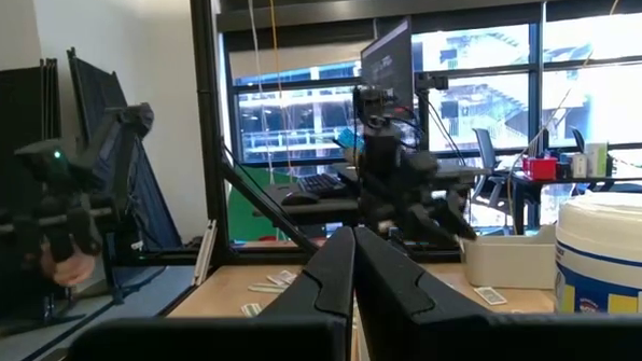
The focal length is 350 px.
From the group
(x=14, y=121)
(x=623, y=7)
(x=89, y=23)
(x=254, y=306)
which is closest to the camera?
(x=254, y=306)

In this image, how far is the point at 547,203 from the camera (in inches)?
107.63

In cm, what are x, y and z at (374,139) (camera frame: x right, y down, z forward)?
(8.1, -6.2, 53.0)

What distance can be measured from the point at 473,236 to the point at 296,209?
68.6 cm

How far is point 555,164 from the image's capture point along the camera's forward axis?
2219mm

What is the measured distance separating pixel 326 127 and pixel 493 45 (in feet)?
5.99

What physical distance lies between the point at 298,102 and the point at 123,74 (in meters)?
1.59

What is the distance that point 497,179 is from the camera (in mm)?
2789

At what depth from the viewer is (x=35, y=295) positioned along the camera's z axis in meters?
2.34

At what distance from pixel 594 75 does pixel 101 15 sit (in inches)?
173.85

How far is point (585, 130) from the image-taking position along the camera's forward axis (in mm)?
3331

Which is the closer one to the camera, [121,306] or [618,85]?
[121,306]

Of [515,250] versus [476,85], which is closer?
[515,250]

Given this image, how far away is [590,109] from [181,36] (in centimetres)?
395.3

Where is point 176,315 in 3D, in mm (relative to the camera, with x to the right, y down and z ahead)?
(-241, 225, 582)

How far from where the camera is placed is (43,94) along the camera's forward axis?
2.27 meters

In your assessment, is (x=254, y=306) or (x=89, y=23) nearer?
(x=254, y=306)

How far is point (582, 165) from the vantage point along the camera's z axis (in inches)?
87.47

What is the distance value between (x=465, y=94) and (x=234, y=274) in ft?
11.01

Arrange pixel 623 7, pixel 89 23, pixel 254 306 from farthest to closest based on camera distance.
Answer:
pixel 623 7
pixel 89 23
pixel 254 306

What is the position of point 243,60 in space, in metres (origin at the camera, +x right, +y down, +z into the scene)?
(-0.803, -1.250, 3.655)

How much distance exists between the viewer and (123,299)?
2610mm

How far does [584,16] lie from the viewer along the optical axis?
3.25m
